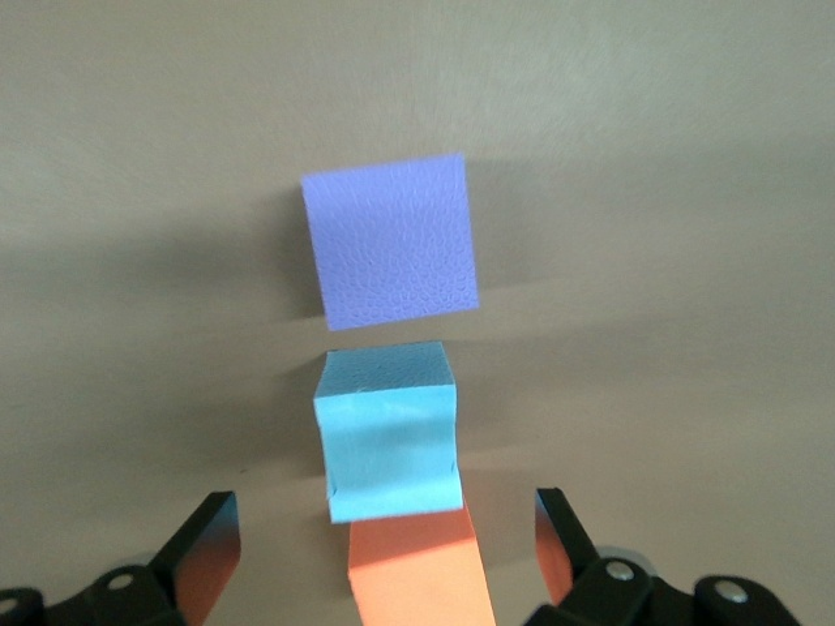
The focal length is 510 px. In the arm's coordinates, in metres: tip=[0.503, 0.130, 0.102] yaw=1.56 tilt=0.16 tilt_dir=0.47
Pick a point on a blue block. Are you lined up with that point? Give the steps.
Blue block: at (389, 437)
Where the gripper would land: (385, 445)
Gap right in the picture ≈ 0.002 m
Gap up in the picture ≈ 0.003 m
Picture right, in the arm's axes = (cos(yaw), sin(yaw)) = (cos(1.56), sin(1.56)) = (0.011, 1.000)
Picture up, in the arm's axes = (-sin(yaw), cos(yaw)) = (-1.000, 0.011)
Move = gap right × picture right + gap up × picture up = 0.002 × (0.011, 1.000) + 0.003 × (-1.000, 0.011) = (-0.003, 0.002) m
New position = tip + move = (0.503, 0.130) + (-0.003, 0.002) = (0.500, 0.132) m
Length of the move = √((-0.003)² + 0.002²) = 0.004 m
Lined up (within 0.02 m)? 0.004 < 0.02, so yes
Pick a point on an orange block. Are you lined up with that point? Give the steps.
Orange block: at (418, 575)
Where the gripper would land: (385, 445)
Gap right in the picture ≈ 0.013 m
Gap up in the picture ≈ -0.074 m
Picture right, in the arm's axes = (cos(yaw), sin(yaw)) = (cos(1.56), sin(1.56)) = (0.011, 1.000)
Picture up, in the arm's axes = (-sin(yaw), cos(yaw)) = (-1.000, 0.011)
Move = gap right × picture right + gap up × picture up = 0.013 × (0.011, 1.000) + (-0.074) × (-1.000, 0.011) = (0.074, 0.012) m
New position = tip + move = (0.503, 0.130) + (0.074, 0.012) = (0.577, 0.142) m
Length of the move = √(0.074² + 0.012²) = 0.075 m
Lined up (within 0.02 m)? 0.075 ≥ 0.02, so no
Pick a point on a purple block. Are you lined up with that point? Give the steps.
Purple block: at (392, 241)
Where the gripper would land: (385, 445)
Gap right in the picture ≈ 0.005 m
Gap up in the picture ≈ 0.079 m
Picture right, in the arm's axes = (cos(yaw), sin(yaw)) = (cos(1.56), sin(1.56)) = (0.011, 1.000)
Picture up, in the arm's axes = (-sin(yaw), cos(yaw)) = (-1.000, 0.011)
Move = gap right × picture right + gap up × picture up = 0.005 × (0.011, 1.000) + 0.079 × (-1.000, 0.011) = (-0.079, 0.006) m
New position = tip + move = (0.503, 0.130) + (-0.079, 0.006) = (0.424, 0.136) m
Length of the move = √((-0.079)² + 0.006²) = 0.079 m
Lined up (within 0.02 m)? 0.079 ≥ 0.02, so no
